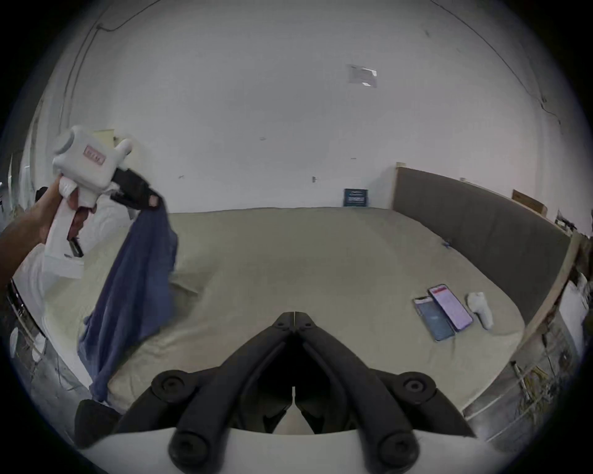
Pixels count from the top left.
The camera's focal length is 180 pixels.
quick check: the point at (275, 179) or the point at (178, 297) closer to cam? Answer: The point at (178, 297)
Does the point at (427, 159) lie beyond 68 centimetres of the camera? Answer yes or no. Answer: Yes
The point at (275, 179) and the point at (427, 159): distance, in centimetres? Answer: 120.8 centimetres
